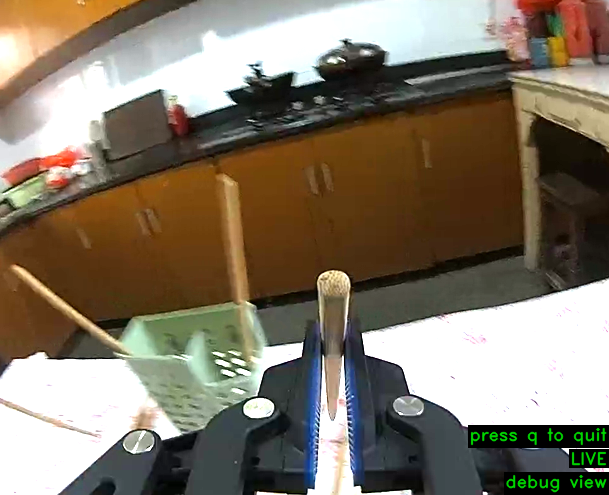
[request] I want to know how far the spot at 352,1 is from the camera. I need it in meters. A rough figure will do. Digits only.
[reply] 1.6
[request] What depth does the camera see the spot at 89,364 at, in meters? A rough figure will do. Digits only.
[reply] 0.6
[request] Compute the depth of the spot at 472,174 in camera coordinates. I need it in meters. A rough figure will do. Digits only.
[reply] 1.4
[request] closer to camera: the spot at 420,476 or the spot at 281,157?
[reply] spot at 420,476
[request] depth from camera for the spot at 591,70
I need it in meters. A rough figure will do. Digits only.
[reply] 1.0
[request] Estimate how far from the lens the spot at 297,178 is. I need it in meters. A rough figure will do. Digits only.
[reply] 1.5
